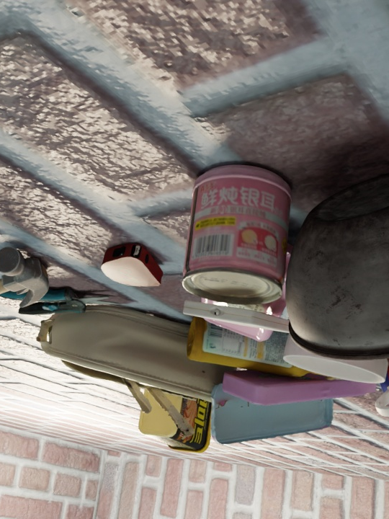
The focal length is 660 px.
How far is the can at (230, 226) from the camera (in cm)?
44.2
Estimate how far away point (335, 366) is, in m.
0.661
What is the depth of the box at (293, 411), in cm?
81.7
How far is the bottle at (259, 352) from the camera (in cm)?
76.9
